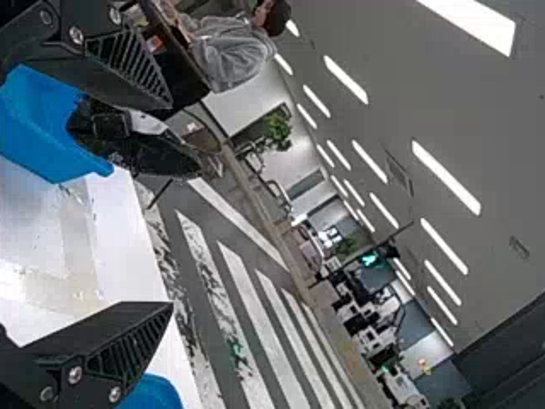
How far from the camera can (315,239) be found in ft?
23.26

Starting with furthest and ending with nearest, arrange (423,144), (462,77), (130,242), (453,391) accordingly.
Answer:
(453,391) → (423,144) → (462,77) → (130,242)

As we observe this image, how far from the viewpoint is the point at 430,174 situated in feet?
16.08

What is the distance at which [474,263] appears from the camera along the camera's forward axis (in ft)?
17.81

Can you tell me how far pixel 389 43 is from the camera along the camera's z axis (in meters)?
3.81

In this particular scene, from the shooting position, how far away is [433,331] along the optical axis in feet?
25.77

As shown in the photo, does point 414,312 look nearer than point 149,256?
No

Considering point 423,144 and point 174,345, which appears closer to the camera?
point 174,345

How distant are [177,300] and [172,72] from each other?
1400mm

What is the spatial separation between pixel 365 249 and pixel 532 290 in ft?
10.77

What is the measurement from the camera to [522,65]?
229.6 cm

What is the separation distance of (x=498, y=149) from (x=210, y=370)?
291.9cm

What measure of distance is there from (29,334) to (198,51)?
202.7 cm

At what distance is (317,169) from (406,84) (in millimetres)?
3056

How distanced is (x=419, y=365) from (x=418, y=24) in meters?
7.25

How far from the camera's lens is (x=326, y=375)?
469.5cm

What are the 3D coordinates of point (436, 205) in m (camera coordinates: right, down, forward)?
(2.473, 0.013, 5.369)

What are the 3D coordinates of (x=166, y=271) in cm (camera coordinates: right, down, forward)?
(-70.4, 44.9, 253.6)

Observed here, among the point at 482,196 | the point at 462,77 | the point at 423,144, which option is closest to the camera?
the point at 462,77

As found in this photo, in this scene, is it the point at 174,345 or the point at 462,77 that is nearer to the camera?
the point at 174,345

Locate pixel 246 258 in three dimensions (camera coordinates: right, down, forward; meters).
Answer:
(-0.323, 0.677, 4.725)

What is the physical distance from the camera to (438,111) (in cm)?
369.8

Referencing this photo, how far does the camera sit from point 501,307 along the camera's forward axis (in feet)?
18.05
